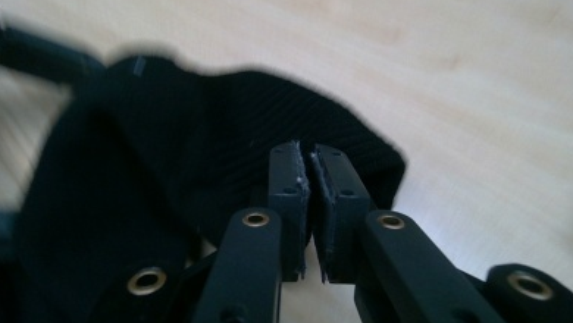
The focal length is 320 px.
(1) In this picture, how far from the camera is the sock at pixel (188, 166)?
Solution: 9.9 cm.
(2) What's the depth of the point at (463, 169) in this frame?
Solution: 13.3 cm.
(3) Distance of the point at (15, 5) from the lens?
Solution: 19.2 cm.
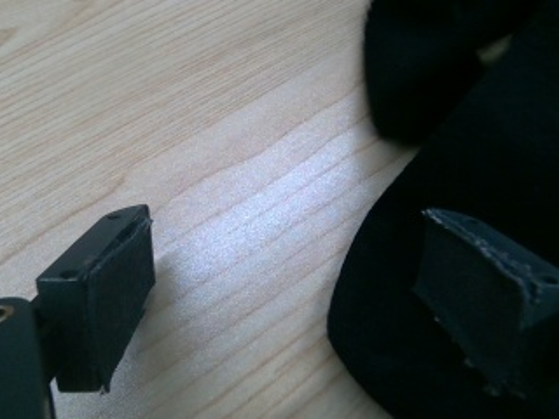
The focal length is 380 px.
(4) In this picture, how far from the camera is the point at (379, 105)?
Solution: 13.4 cm.
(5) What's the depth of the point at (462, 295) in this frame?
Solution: 7.9 cm.
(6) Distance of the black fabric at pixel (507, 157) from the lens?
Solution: 9.7 cm.
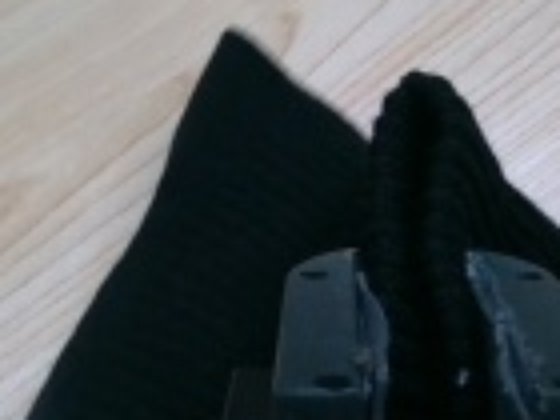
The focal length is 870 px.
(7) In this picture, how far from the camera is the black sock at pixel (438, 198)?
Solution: 12.0 cm.
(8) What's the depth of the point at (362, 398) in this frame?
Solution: 7.8 cm.
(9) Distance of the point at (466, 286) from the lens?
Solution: 10.6 cm.
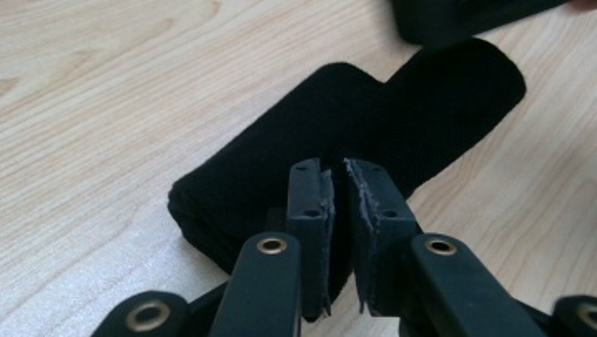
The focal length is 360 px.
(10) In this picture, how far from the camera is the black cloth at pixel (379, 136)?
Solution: 10.3 cm.
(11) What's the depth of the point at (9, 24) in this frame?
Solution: 18.3 cm.
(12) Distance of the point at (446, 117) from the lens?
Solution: 10.4 cm.
